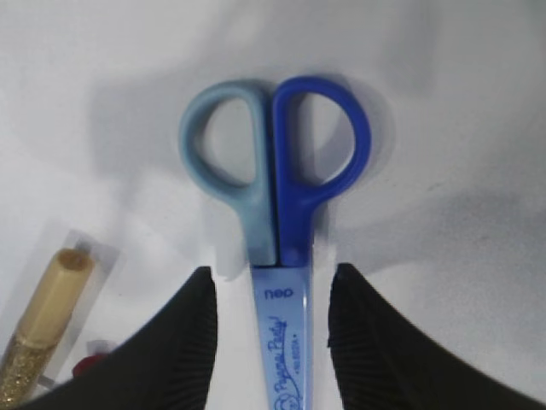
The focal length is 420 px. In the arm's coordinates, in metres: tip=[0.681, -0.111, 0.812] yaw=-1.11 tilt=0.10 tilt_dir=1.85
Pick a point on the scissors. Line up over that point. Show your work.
Scissors: at (277, 196)
Spot straight below the gripper: (271, 269)
Offset right in the image ≈ 0.001 m
Offset up in the image ≈ 0.023 m
Image right, in the arm's axes = (cos(yaw), sin(yaw)) = (cos(-1.11), sin(-1.11)) = (0.445, -0.896)
Image up, in the arm's axes = (-sin(yaw), cos(yaw)) = (0.896, 0.445)
Move = offset right × image right + offset up × image up = 0.001 × (0.445, -0.896) + 0.023 × (0.896, 0.445) = (0.021, 0.009) m
Goal = tip + move = (0.681, -0.111) + (0.021, 0.009) = (0.702, -0.102) m
Length of the move = √(0.021² + 0.009²) = 0.023 m
Lined up before the move (within 0.02 m)? 0.023 ≥ 0.02, so no
